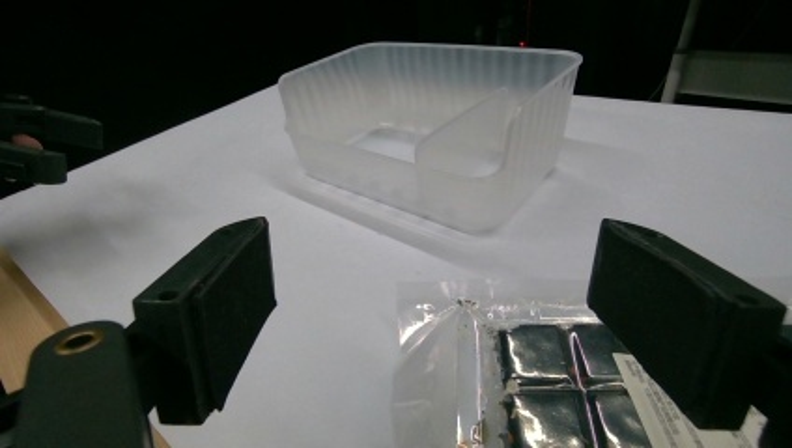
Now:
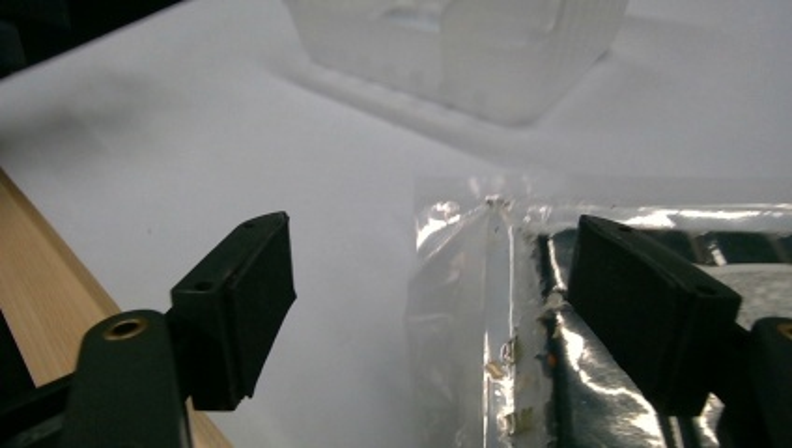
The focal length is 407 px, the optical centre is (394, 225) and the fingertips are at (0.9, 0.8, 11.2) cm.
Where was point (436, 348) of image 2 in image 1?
[417, 431]
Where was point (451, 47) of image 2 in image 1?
[425, 173]
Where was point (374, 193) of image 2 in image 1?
[362, 296]
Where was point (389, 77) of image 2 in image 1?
[373, 192]
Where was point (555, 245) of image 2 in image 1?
[512, 339]
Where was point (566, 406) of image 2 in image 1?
out of view
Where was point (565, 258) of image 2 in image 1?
[520, 349]
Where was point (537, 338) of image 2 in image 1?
[499, 419]
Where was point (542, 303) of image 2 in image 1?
[503, 388]
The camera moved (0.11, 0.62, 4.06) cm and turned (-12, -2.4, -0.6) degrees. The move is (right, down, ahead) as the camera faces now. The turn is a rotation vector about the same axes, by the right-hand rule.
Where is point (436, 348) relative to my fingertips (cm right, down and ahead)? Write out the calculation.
Same point in image 1: (417, 431)
Lens distortion: small, but the parallax is too slight for a reliable depth
Estimated depth ≈ 16.0 cm
Right of the camera = (x − centre x) × depth ÷ focal length = (436 − 394) × 16.0 ÷ 407 = 1.7 cm
Down from the camera = (y − centre y) × depth ÷ focal length = (348 − 225) × 16.0 ÷ 407 = 4.8 cm
From the fingertips = (right, down, depth) − fingertips = (1.7, 4.8, 16.0) − (0.9, 0.8, 11.2) = (0.8, 4.0, 4.8) cm
If I closed now, would that point be between the fingertips? no
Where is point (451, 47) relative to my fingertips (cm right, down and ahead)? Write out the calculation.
Same point in image 1: (425, 173)
Lens distortion: small
Without the rotation = (425, 173) rotated by (12, 2.4, 0.6) degrees = (445, 83)
Parallax in y = 83 − 47 = 36 px
Pixels from centre = 83 − 225 = -142 px
Depth = (focal length × move down − pixels from centre × move ahead) ÷ parallax = (407 × 0.62 − (-142) × 4.06) ÷ 36 = (252.34 − (-576.52)) ÷ 36 = 828.86 ÷ 36 = 23.0 cm
Right of the camera = (x − centre x) × depth ÷ focal length = (451 − 394) × 23.0 ÷ 407 = 3.2 cm
Down from the camera = (y − centre y) × depth ÷ focal length = (47 − 225) × 23.0 ÷ 407 = -10.1 cm
From the fingertips = (right, down, depth) − fingertips = (3.2, -10.1, 23.0) − (0.9, 0.8, 11.2) = (2.3, -10.9, 11.8) cm
If I closed now, would that point be between the fingertips? no
